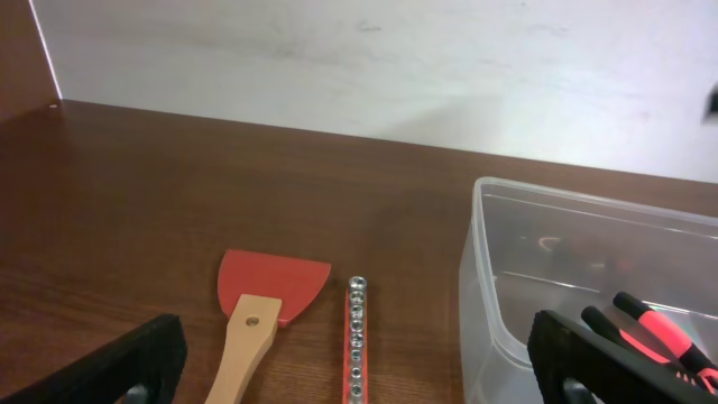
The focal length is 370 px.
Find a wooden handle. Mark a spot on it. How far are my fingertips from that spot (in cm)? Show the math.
Where the fingertips would meet: pixel (356, 331), depth ≈ 9.5 cm
Wooden handle: pixel (252, 320), depth ≈ 27.5 cm
Ahead = object depth − fingertip depth = 27.5 − 9.5 = 18.0 cm
Right of the fingertips ≈ -8.0 cm
Down from the fingertips ≈ 5.5 cm
Total distance = √(ahead² + right² + down²) = √(18.0² + (-8.0)² + 5.5²) = 20.5 cm
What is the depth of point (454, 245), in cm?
40.4
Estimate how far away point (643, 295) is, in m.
0.36
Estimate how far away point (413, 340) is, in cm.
29.3
